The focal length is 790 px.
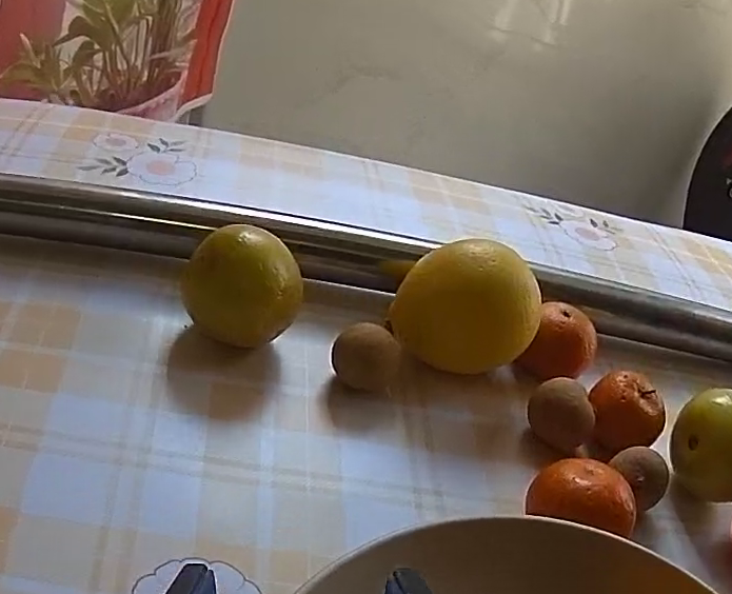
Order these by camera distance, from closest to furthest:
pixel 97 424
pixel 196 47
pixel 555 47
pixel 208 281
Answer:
pixel 97 424, pixel 208 281, pixel 196 47, pixel 555 47

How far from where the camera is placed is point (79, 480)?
239mm

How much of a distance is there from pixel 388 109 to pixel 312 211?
3.620 ft

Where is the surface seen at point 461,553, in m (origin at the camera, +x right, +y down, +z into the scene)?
(0.030, 0.077, 0.230)

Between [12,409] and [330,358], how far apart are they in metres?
0.13

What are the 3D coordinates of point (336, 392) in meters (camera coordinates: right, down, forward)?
(-0.012, 0.037, 0.310)

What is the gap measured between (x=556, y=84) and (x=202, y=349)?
1341 millimetres

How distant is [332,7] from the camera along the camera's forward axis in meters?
1.35

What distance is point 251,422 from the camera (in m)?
0.28

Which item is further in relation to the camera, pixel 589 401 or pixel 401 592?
pixel 589 401

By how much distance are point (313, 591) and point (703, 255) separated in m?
0.45

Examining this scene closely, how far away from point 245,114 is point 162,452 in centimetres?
124.9

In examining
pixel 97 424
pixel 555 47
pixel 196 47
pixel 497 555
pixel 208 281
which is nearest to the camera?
pixel 497 555

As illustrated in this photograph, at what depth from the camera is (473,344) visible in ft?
1.04

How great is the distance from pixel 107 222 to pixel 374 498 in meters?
0.17

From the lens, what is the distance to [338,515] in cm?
25.9

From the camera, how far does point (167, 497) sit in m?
0.24

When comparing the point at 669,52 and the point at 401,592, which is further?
the point at 669,52

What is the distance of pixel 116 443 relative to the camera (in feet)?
0.84

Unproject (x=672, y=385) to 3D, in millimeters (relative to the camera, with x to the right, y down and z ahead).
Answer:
(158, 42, 382)

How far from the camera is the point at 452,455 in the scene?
298 mm

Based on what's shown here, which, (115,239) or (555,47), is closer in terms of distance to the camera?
(115,239)

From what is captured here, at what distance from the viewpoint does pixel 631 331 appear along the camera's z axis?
1.279 ft
